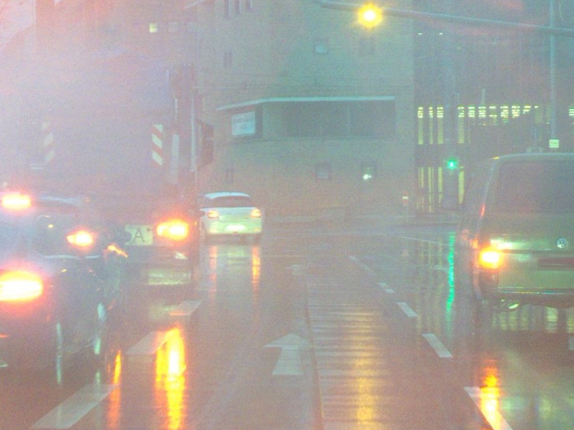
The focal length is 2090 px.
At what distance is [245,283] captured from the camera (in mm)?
29639

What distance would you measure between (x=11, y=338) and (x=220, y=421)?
15.5m

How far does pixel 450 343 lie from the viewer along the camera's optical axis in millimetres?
21537

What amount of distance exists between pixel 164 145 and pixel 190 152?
38 cm

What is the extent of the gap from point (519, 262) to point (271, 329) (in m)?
8.56

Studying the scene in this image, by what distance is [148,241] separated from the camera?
29.5m

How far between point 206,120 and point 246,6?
67.4 inches

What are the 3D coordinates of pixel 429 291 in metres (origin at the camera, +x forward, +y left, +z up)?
(21.50, -1.47, -0.78)

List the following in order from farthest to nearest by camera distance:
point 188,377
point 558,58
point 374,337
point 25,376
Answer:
point 558,58 > point 188,377 > point 374,337 > point 25,376

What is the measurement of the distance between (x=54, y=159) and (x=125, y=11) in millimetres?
2317

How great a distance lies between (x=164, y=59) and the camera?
29.6 meters

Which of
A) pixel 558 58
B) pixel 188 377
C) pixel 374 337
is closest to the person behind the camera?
pixel 374 337

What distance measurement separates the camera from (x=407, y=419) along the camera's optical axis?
21560mm

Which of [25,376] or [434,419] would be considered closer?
[25,376]

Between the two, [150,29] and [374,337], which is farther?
[150,29]

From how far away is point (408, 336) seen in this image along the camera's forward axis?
2161 centimetres

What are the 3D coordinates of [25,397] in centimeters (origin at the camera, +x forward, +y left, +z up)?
(1422, 177, -123)

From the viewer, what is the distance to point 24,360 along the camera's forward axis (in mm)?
14195

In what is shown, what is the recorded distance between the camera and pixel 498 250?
70.7 feet

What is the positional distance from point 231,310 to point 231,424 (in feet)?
5.26

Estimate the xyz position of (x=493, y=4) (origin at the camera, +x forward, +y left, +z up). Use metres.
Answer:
(56.21, -5.58, 5.65)

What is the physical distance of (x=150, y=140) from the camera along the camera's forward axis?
29635mm

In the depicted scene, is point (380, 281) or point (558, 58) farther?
point (558, 58)
